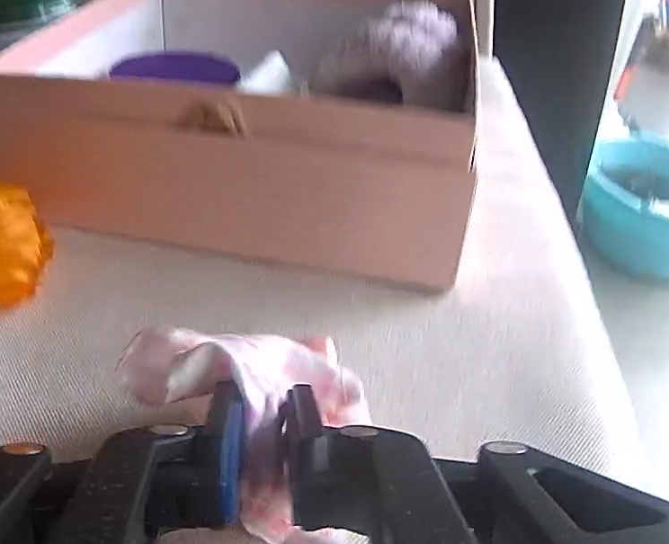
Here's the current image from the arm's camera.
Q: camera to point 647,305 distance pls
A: 119.5 cm
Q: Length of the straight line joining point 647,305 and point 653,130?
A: 97.3 cm
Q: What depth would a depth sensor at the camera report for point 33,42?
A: 26.8 cm
